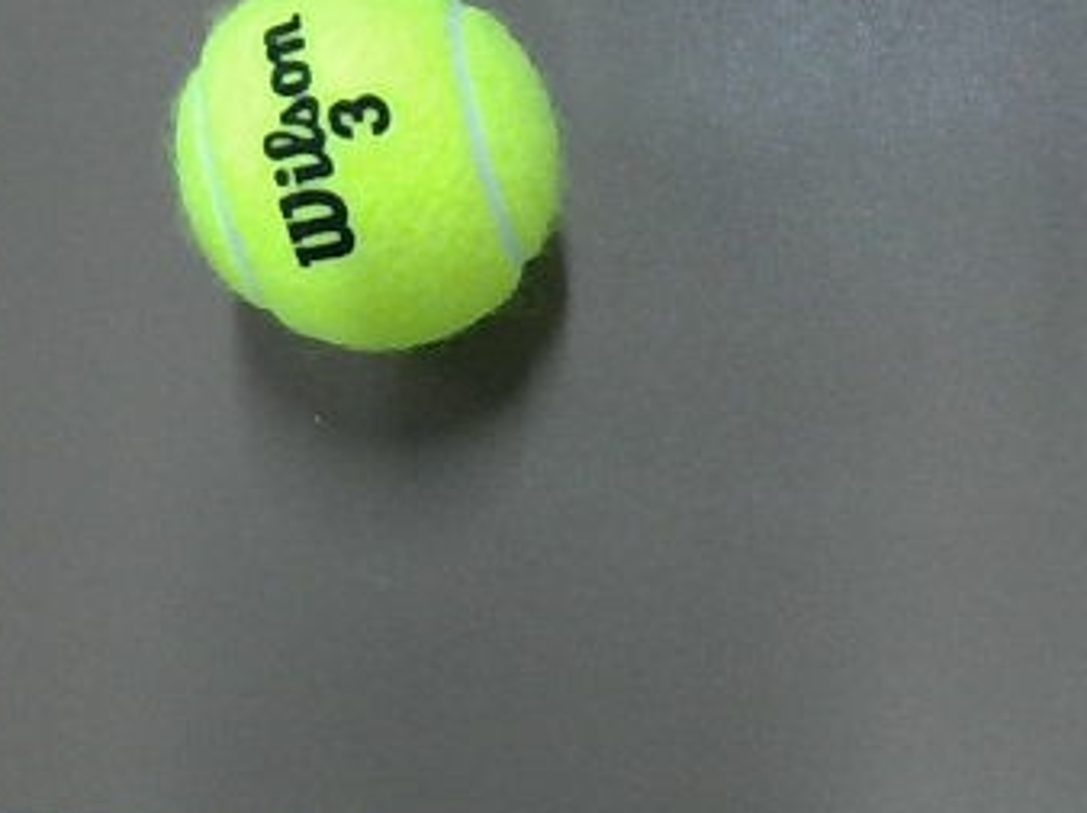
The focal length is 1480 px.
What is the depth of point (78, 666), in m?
0.31
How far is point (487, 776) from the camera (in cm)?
30.7
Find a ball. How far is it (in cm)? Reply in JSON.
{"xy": [365, 120], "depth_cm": 24.5}
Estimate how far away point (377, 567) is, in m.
0.31
